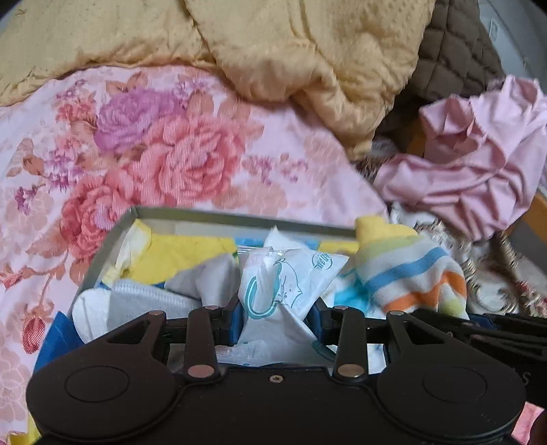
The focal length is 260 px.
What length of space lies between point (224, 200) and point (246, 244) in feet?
0.266

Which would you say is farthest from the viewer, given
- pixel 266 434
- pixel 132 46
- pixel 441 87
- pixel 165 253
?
pixel 441 87

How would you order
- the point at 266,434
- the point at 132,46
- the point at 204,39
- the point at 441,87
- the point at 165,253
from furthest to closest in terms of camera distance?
the point at 441,87 > the point at 204,39 > the point at 132,46 > the point at 165,253 > the point at 266,434

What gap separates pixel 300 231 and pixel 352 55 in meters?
0.399

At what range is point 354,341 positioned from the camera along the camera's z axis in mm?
76

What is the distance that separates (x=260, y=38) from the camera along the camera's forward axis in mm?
367

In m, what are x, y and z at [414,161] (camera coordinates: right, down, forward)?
(0.233, -0.127, 0.377)

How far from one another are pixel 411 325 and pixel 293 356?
5.5 centimetres

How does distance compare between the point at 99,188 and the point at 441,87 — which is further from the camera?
the point at 441,87

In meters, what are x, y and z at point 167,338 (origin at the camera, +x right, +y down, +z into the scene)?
(-0.041, 0.038, 0.085)

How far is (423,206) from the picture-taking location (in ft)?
1.113

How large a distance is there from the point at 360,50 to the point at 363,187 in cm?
30.5

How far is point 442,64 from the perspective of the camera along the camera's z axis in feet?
1.205

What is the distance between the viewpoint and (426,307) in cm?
15.2

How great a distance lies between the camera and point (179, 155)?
0.314m

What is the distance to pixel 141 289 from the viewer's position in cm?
15.6

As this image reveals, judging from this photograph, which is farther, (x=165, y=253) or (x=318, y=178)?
(x=318, y=178)

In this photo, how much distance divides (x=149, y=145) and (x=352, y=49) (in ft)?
1.427

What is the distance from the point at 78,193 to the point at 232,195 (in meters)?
0.197

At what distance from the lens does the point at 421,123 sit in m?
0.441

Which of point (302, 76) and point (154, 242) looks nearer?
point (154, 242)

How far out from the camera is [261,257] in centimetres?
13.3

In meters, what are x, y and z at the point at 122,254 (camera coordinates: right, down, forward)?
(-0.146, 0.017, 0.210)
